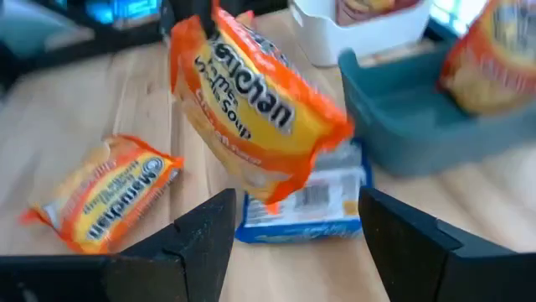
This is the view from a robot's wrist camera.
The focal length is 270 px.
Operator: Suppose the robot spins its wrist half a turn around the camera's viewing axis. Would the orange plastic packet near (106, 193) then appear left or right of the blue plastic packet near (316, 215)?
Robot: Right
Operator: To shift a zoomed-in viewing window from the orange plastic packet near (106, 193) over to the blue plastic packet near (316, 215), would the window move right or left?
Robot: Right
